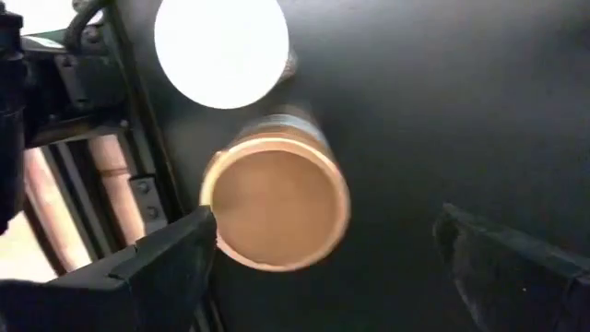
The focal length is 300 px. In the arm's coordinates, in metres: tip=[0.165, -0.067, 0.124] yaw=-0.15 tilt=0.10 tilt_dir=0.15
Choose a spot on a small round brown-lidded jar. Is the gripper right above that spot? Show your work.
Small round brown-lidded jar: at (275, 203)
Spot straight below the gripper: (321, 212)
Offset right in the image: about -0.018 m
Offset up in the image: about 0.003 m
Image right, in the arm's axes = (cos(yaw), sin(yaw)) = (cos(-0.15), sin(-0.15)) = (0.989, -0.149)
Image up, in the arm's axes = (-sin(yaw), cos(yaw)) = (0.149, 0.989)
Move = offset right * image right + offset up * image up = -0.018 * (0.989, -0.149) + 0.003 * (0.149, 0.989) = (-0.017, 0.006) m
Target = tip + move = (0.165, -0.067) + (-0.017, 0.006) = (0.148, -0.061) m
Length of the move = sqrt((-0.017)^2 + 0.006^2) = 0.018 m
Lined up (within 0.02 m)? 0.018 < 0.02, so yes
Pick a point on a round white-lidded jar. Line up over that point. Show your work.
Round white-lidded jar: at (221, 48)
Spot straight below the gripper: (321, 212)
Offset right in the image: about -0.035 m
Offset up in the image: about 0.060 m
Image right, in the arm's axes = (cos(yaw), sin(yaw)) = (cos(-0.15), sin(-0.15)) = (0.989, -0.149)
Image up, in the arm's axes = (-sin(yaw), cos(yaw)) = (0.149, 0.989)
Move = offset right * image right + offset up * image up = -0.035 * (0.989, -0.149) + 0.060 * (0.149, 0.989) = (-0.026, 0.065) m
Target = tip + move = (0.165, -0.067) + (-0.026, 0.065) = (0.139, -0.002) m
Length of the move = sqrt((-0.026)^2 + 0.065^2) = 0.070 m
Lined up before the move (within 0.02 m)? 0.070 >= 0.02, so no
